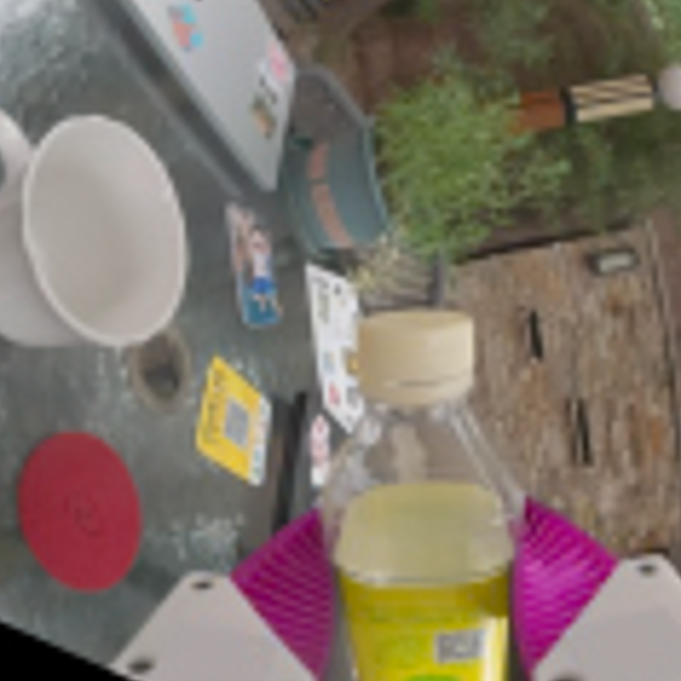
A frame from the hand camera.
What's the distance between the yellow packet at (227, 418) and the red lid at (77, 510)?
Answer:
Around 168 mm
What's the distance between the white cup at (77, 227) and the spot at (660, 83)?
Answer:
Around 2625 mm
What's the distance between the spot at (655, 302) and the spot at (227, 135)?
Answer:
Around 3160 mm
